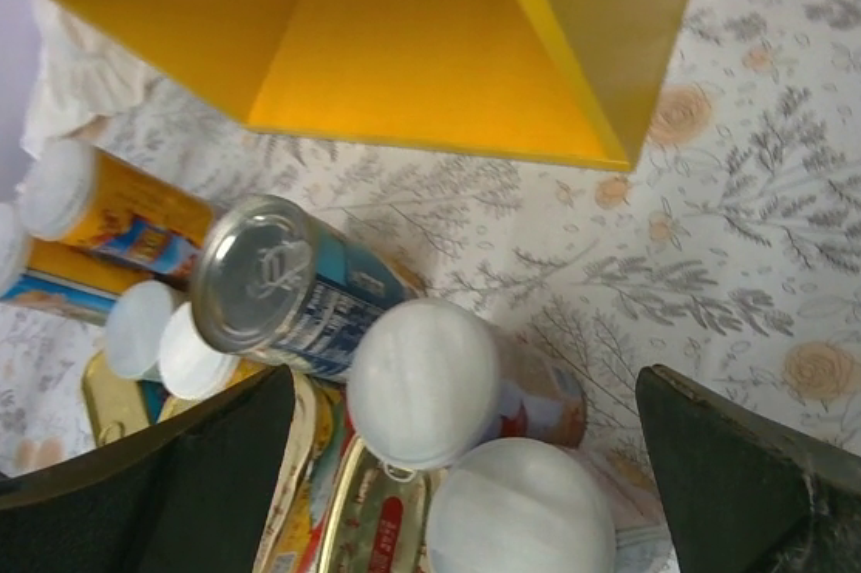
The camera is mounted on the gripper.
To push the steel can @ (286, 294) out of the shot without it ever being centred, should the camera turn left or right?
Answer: right
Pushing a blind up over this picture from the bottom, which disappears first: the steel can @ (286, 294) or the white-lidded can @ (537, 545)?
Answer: the white-lidded can
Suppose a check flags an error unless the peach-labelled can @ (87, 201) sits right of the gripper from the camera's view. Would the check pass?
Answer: no
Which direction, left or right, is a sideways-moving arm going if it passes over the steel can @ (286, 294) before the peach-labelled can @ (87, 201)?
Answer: left
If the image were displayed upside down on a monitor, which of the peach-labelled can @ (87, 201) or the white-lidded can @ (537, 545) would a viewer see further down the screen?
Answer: the peach-labelled can
